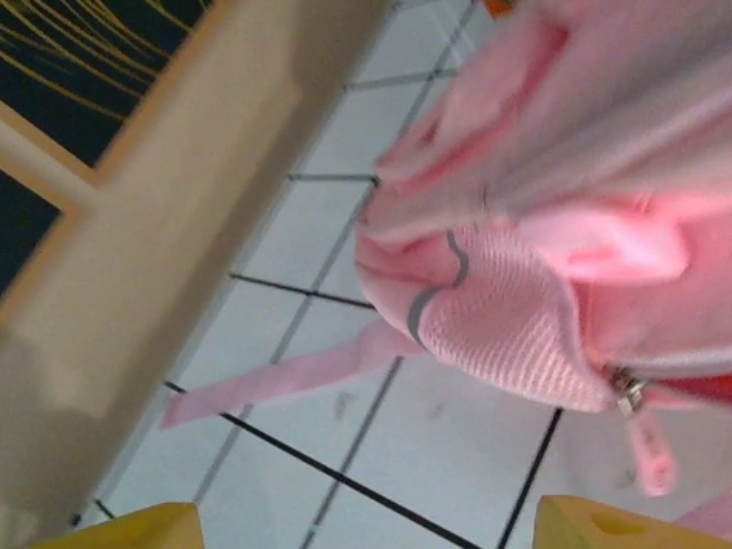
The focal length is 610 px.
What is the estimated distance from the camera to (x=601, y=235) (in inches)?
6.17

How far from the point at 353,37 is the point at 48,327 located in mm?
423

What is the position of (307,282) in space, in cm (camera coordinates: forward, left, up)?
(43.3, 4.2, -0.6)

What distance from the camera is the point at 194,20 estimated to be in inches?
21.52

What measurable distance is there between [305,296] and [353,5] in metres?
0.383

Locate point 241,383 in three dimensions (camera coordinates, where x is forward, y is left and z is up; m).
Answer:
(0.415, 0.086, -0.075)

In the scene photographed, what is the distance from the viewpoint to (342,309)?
0.395 meters

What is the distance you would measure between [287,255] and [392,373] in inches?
6.43

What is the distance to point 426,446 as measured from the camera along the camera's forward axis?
0.987 ft

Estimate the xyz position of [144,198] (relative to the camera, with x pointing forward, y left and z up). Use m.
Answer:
(0.528, 0.193, 0.066)

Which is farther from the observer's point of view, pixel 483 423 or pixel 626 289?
pixel 483 423

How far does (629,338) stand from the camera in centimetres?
17.0

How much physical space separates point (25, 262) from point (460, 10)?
40.4cm

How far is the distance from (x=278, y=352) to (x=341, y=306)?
55 mm

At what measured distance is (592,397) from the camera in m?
0.185

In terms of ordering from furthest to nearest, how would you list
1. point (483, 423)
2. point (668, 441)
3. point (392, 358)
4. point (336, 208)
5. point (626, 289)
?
1. point (336, 208)
2. point (392, 358)
3. point (483, 423)
4. point (668, 441)
5. point (626, 289)

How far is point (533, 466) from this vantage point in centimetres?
26.4

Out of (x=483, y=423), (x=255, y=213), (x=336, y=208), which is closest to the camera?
(x=483, y=423)

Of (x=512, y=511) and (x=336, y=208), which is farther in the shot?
(x=336, y=208)

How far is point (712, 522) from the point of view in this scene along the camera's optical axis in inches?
8.12

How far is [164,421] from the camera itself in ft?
1.455

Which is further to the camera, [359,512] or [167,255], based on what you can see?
[167,255]

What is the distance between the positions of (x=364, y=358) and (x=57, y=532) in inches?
13.71
